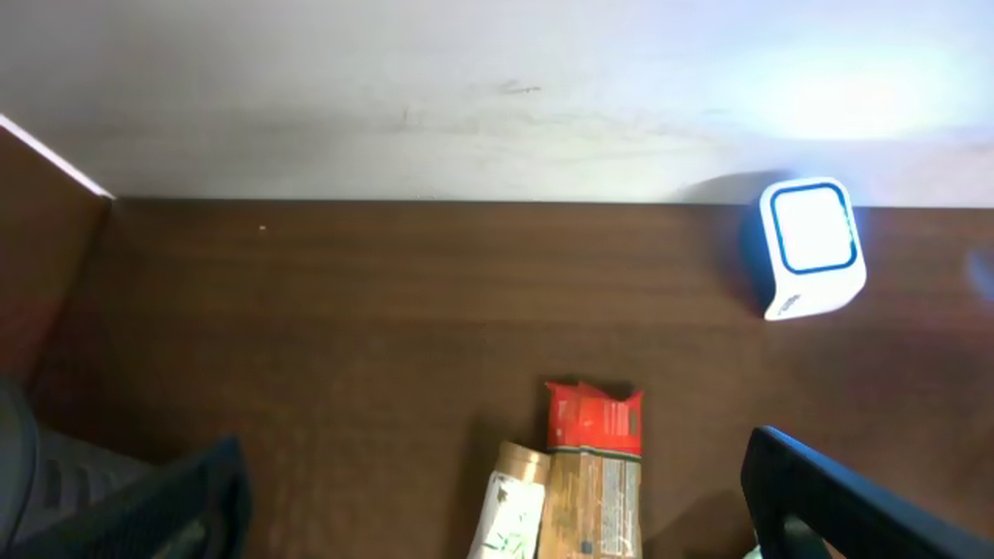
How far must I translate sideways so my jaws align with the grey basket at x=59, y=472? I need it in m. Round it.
My estimate is 0.23 meters to the left.
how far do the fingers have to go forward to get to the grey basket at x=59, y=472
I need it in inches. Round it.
5 inches.
